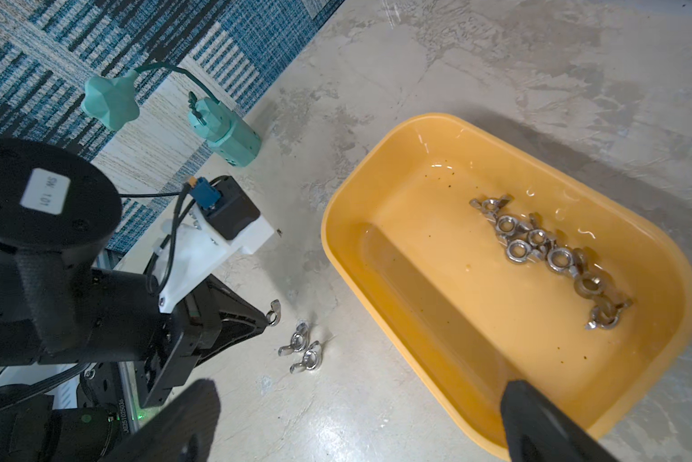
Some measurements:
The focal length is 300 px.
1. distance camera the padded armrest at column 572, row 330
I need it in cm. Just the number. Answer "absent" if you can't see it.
absent
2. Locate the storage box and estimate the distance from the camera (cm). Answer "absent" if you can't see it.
column 335, row 248, 29.1cm
